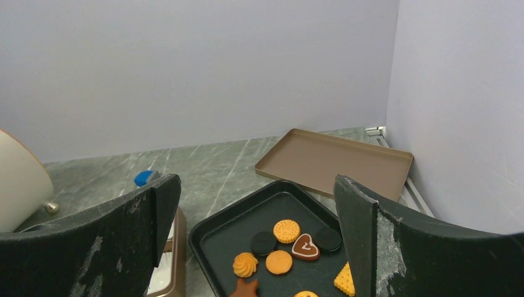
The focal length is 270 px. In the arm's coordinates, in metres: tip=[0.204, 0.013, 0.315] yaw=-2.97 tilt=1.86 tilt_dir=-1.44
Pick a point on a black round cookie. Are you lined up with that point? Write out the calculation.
Black round cookie: pixel (262, 241)
Where the gripper would land if it went straight down: below the image
Offset right in the image ≈ -0.046 m
Offset up in the image ≈ 0.191 m
Image right, in the arm's axes = (cos(yaw), sin(yaw)) = (cos(-2.97), sin(-2.97)) = (-0.985, -0.171)
Image up, in the arm's axes = (-sin(yaw), cos(yaw)) = (0.171, -0.985)
Move = offset right · image right + offset up · image up = -0.046 · (-0.985, -0.171) + 0.191 · (0.171, -0.985) = (0.078, -0.180) m
Target = tip + move = (0.204, 0.013) + (0.078, -0.180) = (0.282, -0.167) m
Length of the move = √(0.078² + (-0.180)²) = 0.196 m
Lined up (within 0.02 m)? 0.196 ≥ 0.02, so no
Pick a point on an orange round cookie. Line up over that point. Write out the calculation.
Orange round cookie: pixel (286, 229)
Where the gripper would land if it went straight down: below the image
Offset right in the image ≈ -0.003 m
Offset up in the image ≈ 0.212 m
Image right, in the arm's axes = (cos(yaw), sin(yaw)) = (cos(-2.97), sin(-2.97)) = (-0.985, -0.171)
Image up, in the arm's axes = (-sin(yaw), cos(yaw)) = (0.171, -0.985)
Move = offset right · image right + offset up · image up = -0.003 · (-0.985, -0.171) + 0.212 · (0.171, -0.985) = (0.039, -0.208) m
Target = tip + move = (0.204, 0.013) + (0.039, -0.208) = (0.243, -0.195) m
Length of the move = √(0.039² + (-0.208)²) = 0.212 m
Lined up to begin with (within 0.02 m)? 0.212 ≥ 0.02, so no
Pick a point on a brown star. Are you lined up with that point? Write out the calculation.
Brown star: pixel (251, 286)
Where the gripper would land if it went straight down: below the image
Offset right in the image ≈ -0.061 m
Offset up in the image ≈ 0.109 m
Image right, in the arm's axes = (cos(yaw), sin(yaw)) = (cos(-2.97), sin(-2.97)) = (-0.985, -0.171)
Image up, in the arm's axes = (-sin(yaw), cos(yaw)) = (0.171, -0.985)
Move = offset right · image right + offset up · image up = -0.061 · (-0.985, -0.171) + 0.109 · (0.171, -0.985) = (0.079, -0.097) m
Target = tip + move = (0.204, 0.013) + (0.079, -0.097) = (0.283, -0.084) m
Length of the move = √(0.079² + (-0.097)²) = 0.125 m
Lined up (within 0.02 m)? 0.125 ≥ 0.02, so no
